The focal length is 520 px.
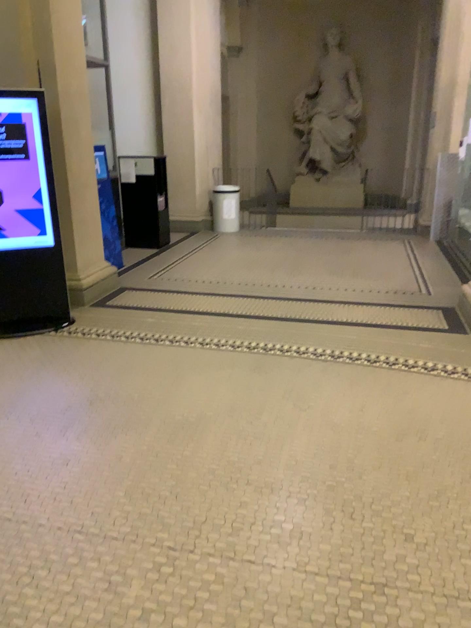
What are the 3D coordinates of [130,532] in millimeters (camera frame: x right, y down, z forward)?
(-411, 887, 2049)

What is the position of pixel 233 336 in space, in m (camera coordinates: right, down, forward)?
(-0.01, 0.23, 4.04)

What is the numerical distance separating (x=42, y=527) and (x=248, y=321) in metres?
2.57

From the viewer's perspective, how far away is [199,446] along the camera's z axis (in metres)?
2.63

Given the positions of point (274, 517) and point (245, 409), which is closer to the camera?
point (274, 517)

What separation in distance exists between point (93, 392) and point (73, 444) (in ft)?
1.85

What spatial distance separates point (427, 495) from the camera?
7.41 feet

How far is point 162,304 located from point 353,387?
2135mm

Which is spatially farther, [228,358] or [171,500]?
[228,358]

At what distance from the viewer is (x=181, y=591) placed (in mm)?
1789

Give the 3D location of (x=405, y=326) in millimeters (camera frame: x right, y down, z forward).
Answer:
(1412, 159, 4316)

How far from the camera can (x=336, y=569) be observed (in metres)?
1.88

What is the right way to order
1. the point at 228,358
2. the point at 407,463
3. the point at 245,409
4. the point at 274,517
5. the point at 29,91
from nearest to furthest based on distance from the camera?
1. the point at 274,517
2. the point at 407,463
3. the point at 245,409
4. the point at 228,358
5. the point at 29,91

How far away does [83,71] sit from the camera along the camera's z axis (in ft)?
15.2

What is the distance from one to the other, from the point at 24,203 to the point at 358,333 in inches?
110

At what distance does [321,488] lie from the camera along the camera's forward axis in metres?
2.31

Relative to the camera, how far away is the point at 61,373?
137 inches

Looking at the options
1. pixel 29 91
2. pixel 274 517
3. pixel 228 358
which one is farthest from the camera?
pixel 29 91

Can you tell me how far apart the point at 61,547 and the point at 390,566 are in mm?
1225

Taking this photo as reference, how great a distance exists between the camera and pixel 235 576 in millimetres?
1848

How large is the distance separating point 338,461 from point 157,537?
0.95 meters

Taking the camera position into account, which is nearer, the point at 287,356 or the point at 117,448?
the point at 117,448

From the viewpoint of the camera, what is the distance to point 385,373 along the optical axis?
3.47 metres
